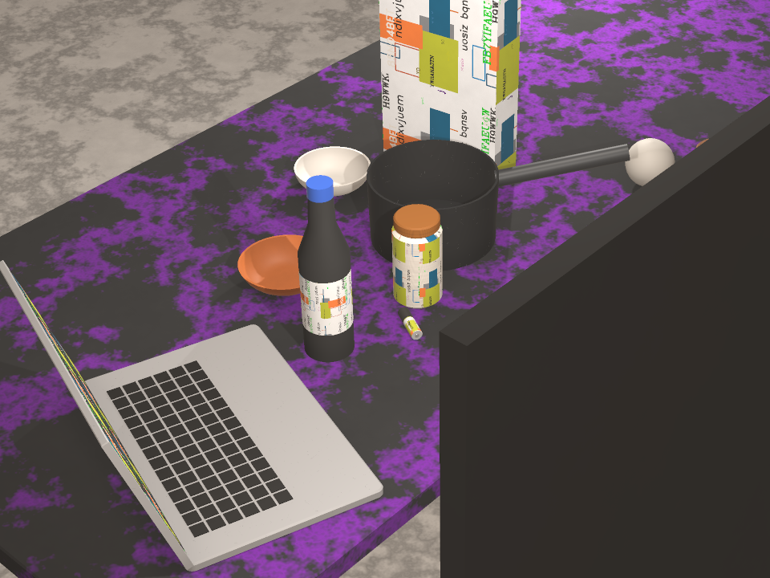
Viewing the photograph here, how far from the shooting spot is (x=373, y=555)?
243.7 cm

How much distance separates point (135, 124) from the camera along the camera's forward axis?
141.85 inches

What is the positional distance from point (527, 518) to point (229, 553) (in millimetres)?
606

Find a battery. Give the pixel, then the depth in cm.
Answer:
[410,323], 177.2 cm

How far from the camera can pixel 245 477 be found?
1.568 metres

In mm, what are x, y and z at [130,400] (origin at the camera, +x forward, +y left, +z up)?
(1674, 289, -126)

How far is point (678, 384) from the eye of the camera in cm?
104.4

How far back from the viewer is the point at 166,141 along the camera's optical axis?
3.534 metres

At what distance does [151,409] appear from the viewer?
1660mm

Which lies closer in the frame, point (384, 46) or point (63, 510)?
point (63, 510)

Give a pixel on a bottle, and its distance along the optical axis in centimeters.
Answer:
(325, 278), 166.6 centimeters

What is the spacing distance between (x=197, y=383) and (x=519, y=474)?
2.743 ft

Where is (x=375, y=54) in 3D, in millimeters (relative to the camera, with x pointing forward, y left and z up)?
(2364, 15, 376)

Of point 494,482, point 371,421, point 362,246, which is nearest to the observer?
point 494,482

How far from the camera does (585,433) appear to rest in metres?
0.960

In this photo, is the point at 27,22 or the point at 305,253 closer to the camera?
the point at 305,253

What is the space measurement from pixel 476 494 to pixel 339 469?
2.316 feet

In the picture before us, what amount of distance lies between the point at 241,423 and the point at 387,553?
2.851 ft

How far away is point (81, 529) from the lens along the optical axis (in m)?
1.528
